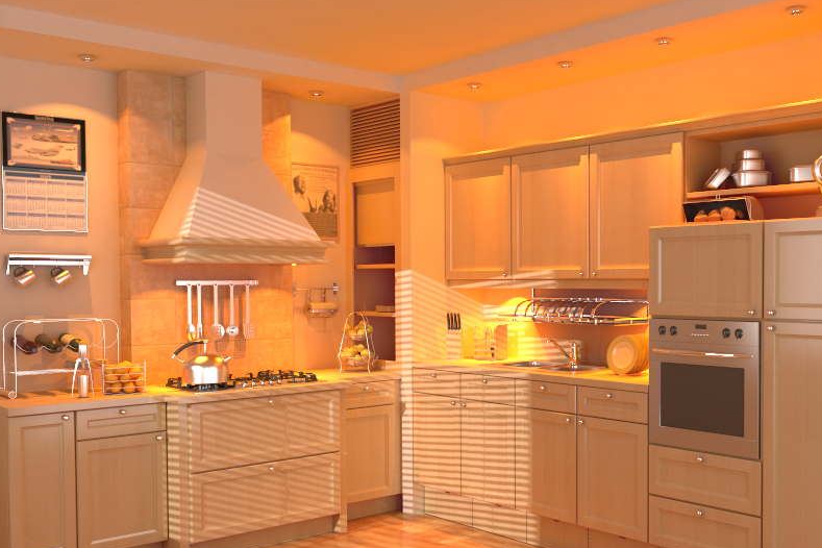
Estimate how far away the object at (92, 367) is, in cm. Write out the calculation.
Edges: (64, 367), (103, 366)
Real size ≈ 20.4 cm
Size in pixels = √((103 − 64)² + (367 − 366)²) = 39 px
Focal length ≈ 920 px
Depth = focal length × real size / size in pixels = 920 × 20.4 / 39 = 481.2 cm
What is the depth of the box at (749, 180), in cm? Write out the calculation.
Edges: (728, 180), (771, 176)
Real size ≈ 20.8 cm
Size in pixels = √((771 − 728)² + (180 − 176)²) = 43 px
Depth = focal length × real size / size in pixels = 920 × 20.8 / 43 = 445.0 cm
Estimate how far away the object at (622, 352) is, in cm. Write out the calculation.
Edges: (622, 335), (622, 374)
Real size ≈ 20.3 cm
Size in pixels = 374 − 335 = 39 px
Depth = focal length × real size / size in pixels = 920 × 20.3 / 39 = 478.9 cm
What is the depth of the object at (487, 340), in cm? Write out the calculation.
Edges: (489, 322), (489, 359)
Real size ≈ 23.4 cm
Size in pixels = 359 − 322 = 37 px
Depth = focal length × real size / size in pixels = 920 × 23.4 / 37 = 581.8 cm
